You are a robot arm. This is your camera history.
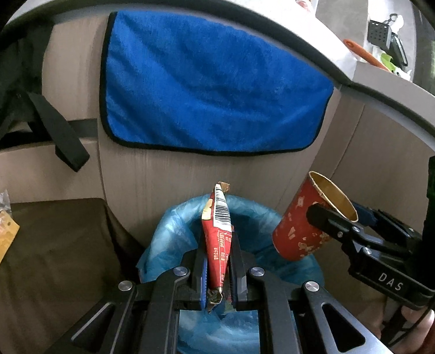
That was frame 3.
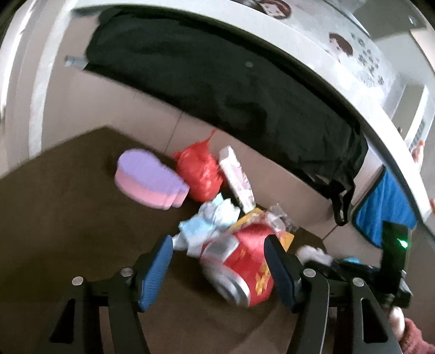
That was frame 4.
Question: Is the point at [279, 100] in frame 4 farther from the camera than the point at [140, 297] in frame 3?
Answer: yes

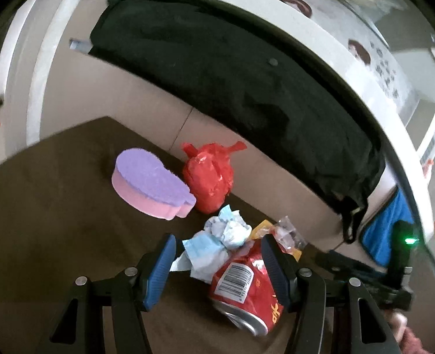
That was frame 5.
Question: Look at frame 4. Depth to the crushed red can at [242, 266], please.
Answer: 5.8 inches

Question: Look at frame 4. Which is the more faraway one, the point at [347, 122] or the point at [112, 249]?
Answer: the point at [347, 122]

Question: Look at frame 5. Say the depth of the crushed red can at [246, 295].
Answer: 4.5 inches

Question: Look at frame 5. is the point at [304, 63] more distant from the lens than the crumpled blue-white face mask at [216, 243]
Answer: yes

